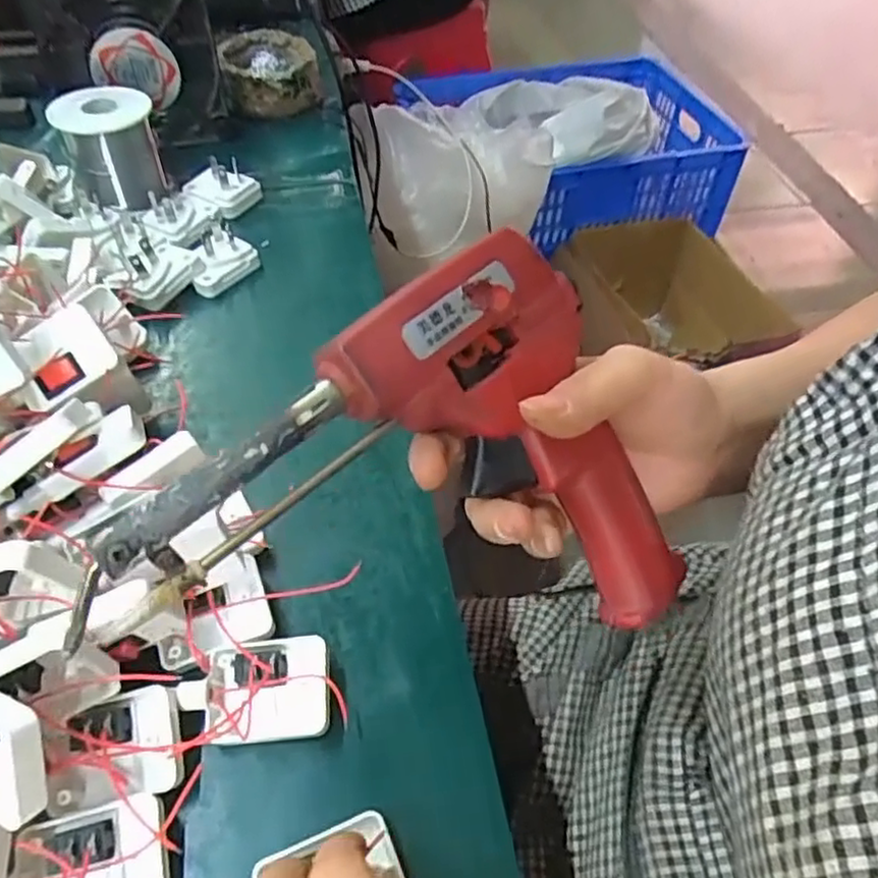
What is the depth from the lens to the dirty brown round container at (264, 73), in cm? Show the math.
Edges: (220, 73), (319, 73)
True size parallel to the image plane ≈ 8.5 cm
Size in pixels = 319 - 220 = 99 px
Focal length ≈ 710 px
Depth = focal length × true size / size in pixels = 710 × 8.5 / 99 = 61.0 cm
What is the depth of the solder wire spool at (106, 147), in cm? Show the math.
Edges: (108, 86), (107, 207)
True size parallel to the image plane ≈ 8.3 cm
Size in pixels = √((108 - 107)² + (207 - 86)²) = 121 px
Depth = focal length × true size / size in pixels = 710 × 8.3 / 121 = 48.7 cm
